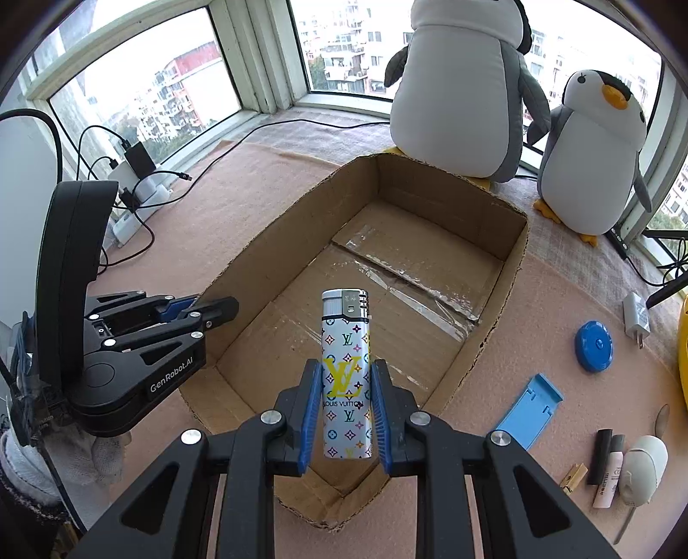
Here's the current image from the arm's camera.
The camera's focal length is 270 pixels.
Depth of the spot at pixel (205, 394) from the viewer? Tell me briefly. 16.2 cm from the camera.
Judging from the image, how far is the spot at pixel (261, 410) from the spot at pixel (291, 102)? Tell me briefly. Close to 60.0 cm.
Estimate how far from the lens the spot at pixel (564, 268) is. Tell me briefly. 21.4 cm, roughly.
